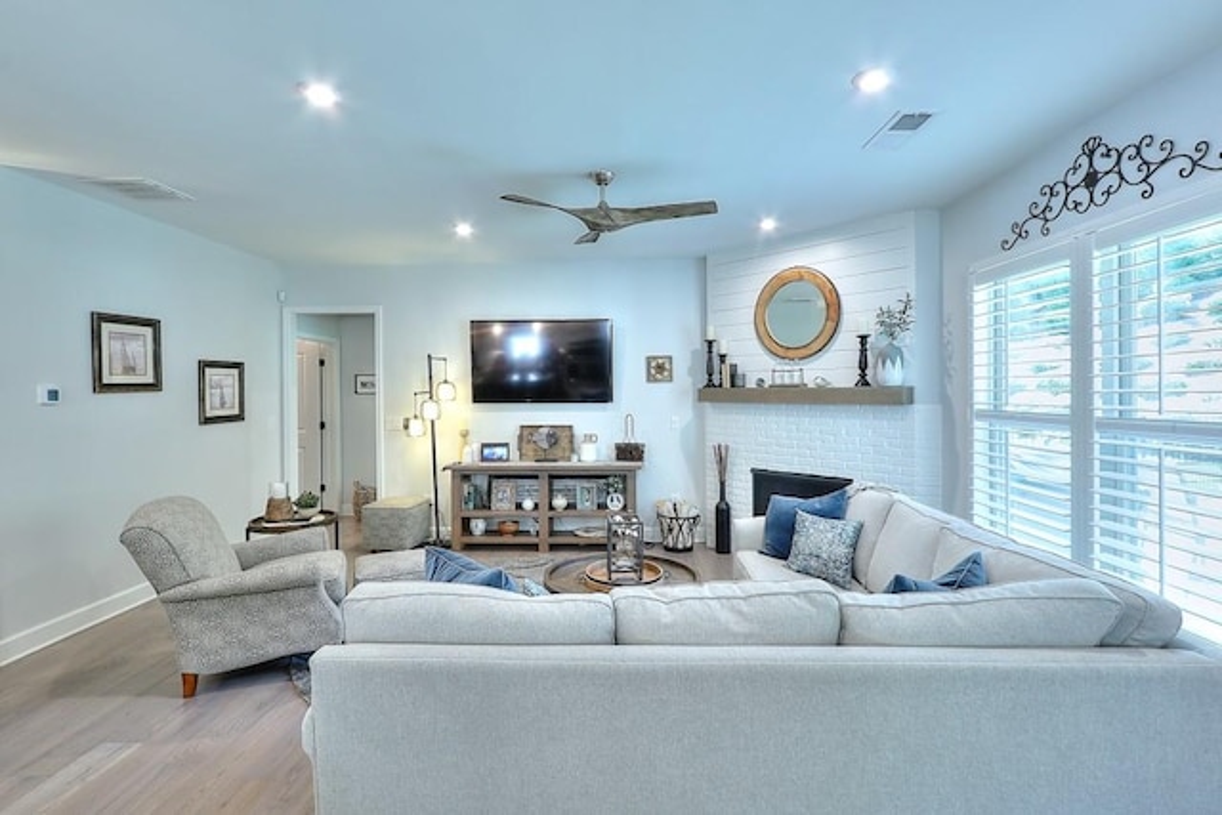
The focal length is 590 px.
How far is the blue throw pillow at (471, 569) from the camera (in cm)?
198.0
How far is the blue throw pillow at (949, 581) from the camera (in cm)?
193.0
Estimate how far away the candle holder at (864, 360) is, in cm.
433.2
